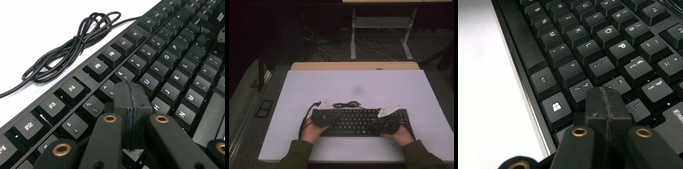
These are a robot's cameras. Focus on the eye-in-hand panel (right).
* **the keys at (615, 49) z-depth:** 0.13 metres
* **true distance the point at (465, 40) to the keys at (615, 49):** 0.16 metres
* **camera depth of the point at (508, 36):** 0.17 metres
